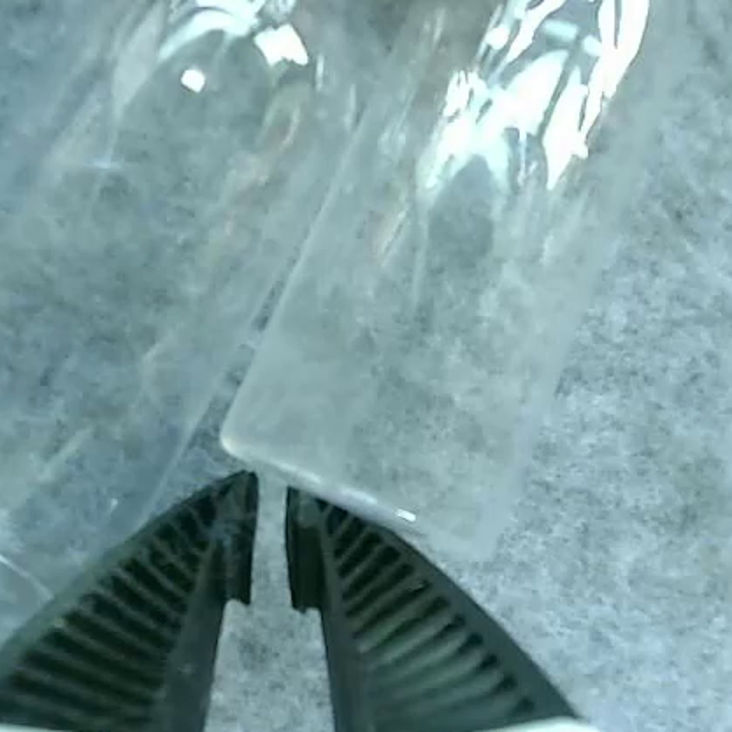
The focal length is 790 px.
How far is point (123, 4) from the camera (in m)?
0.132
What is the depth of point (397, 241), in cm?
13.7
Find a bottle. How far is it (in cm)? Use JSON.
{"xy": [399, 385], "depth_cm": 13.5}
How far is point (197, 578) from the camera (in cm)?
9.8
